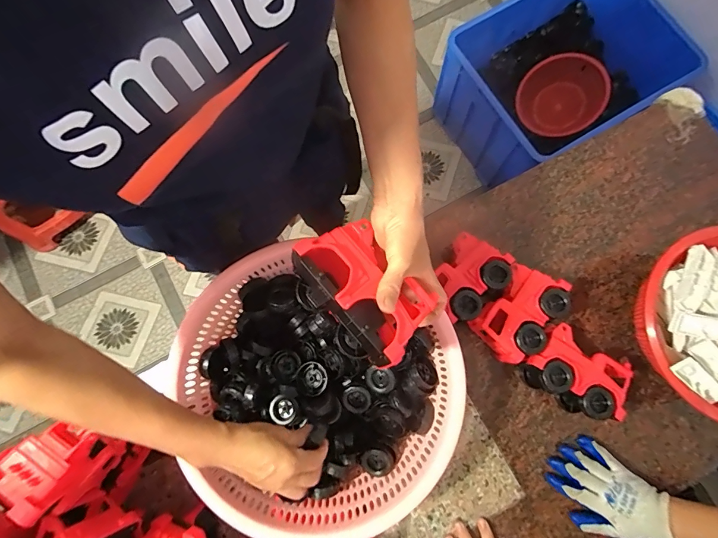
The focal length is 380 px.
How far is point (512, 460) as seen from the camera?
2.043 ft

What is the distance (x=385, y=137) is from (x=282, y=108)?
0.120 meters

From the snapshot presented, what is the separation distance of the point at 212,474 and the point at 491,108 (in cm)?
110.3

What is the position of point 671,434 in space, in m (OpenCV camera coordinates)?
(0.528, 0.280, 0.642)

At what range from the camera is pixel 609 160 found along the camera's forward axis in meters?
0.720

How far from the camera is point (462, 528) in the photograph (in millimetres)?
597

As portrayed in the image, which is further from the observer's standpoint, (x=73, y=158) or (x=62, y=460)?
(x=62, y=460)

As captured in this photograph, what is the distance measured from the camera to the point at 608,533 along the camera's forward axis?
1.917ft

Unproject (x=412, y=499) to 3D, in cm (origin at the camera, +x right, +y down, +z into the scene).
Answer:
(7.0, 30.0, 49.3)

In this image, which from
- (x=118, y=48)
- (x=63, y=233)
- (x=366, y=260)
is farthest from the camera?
(x=63, y=233)

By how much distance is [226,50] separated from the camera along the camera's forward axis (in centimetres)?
20.8

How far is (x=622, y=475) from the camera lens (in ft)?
1.957

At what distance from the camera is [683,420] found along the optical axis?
0.644 m

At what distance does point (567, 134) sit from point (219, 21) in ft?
4.724

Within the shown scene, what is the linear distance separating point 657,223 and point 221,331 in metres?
0.796

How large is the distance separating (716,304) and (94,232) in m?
1.654

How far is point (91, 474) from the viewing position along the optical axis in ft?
1.540

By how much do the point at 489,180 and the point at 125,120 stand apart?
1251mm

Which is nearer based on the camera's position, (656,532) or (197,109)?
(197,109)

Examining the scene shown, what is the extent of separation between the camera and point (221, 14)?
0.628ft

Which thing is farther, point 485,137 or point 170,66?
point 485,137

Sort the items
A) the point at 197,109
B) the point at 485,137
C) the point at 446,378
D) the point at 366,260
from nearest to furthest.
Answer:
the point at 197,109, the point at 366,260, the point at 446,378, the point at 485,137

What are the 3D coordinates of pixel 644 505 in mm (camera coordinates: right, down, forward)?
(431, 357, 572)
